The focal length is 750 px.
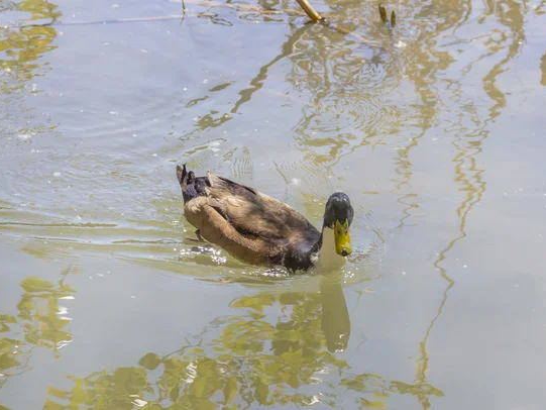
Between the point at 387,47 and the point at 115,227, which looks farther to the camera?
the point at 387,47

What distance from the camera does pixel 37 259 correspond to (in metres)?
6.45

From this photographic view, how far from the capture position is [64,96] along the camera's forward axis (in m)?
9.21

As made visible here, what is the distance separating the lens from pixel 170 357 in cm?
519

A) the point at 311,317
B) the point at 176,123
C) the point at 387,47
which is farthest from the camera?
the point at 387,47

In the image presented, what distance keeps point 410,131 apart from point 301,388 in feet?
13.6

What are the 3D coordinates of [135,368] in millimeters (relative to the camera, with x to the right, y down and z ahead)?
(-932, 1107, 5092)

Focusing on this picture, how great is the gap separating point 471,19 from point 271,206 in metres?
5.78

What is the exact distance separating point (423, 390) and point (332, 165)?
3.36 m

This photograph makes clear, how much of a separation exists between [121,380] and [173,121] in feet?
14.1

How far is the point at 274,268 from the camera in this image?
670 centimetres

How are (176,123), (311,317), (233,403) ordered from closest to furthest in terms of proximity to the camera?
(233,403) < (311,317) < (176,123)

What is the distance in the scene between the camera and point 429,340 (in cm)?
539

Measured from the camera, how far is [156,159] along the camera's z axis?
8.22 metres

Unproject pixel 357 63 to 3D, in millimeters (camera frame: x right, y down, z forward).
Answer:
(1134, -1896, 9997)

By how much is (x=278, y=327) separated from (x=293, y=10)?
7.22m

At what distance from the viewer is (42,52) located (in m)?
10.3

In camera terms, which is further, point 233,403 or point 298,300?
point 298,300

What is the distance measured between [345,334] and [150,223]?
8.71 ft

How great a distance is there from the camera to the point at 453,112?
860cm

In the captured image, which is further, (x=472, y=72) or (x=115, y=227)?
(x=472, y=72)

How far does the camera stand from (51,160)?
809 centimetres

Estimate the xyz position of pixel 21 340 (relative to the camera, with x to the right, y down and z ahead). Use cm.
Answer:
(-178, 96, 532)
